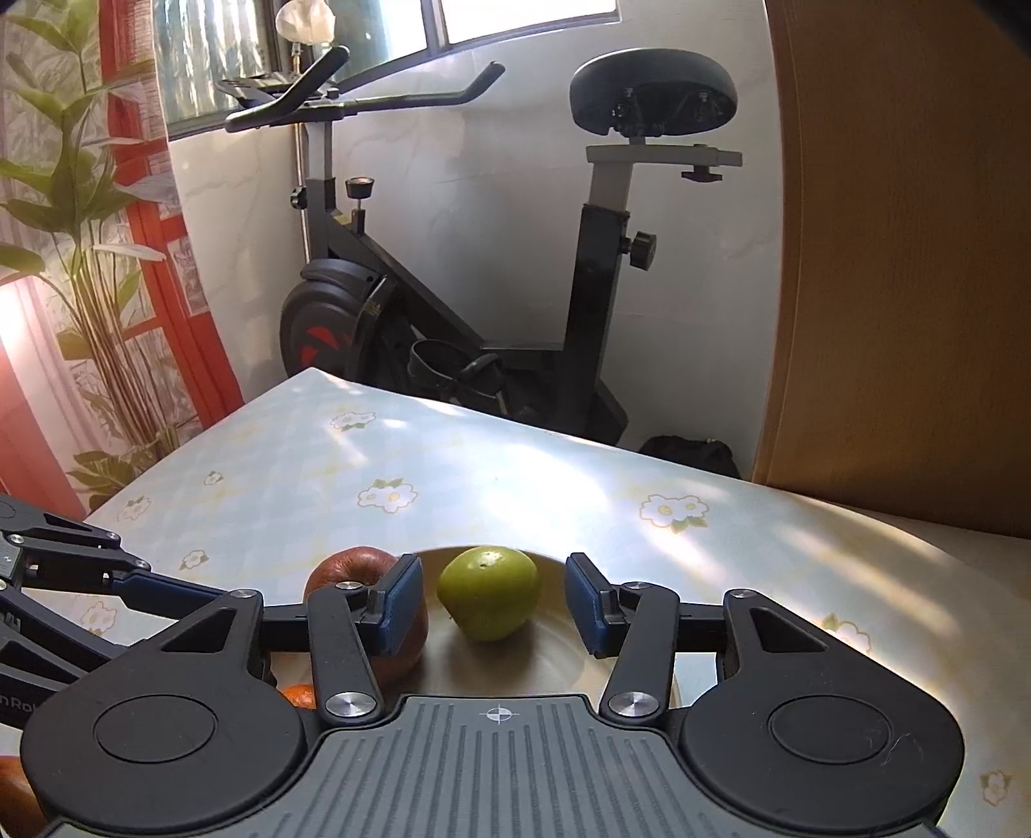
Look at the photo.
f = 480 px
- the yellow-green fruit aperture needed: 44 millimetres
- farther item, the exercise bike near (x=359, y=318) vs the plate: the exercise bike
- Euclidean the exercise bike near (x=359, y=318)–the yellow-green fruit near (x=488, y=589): 777 millimetres
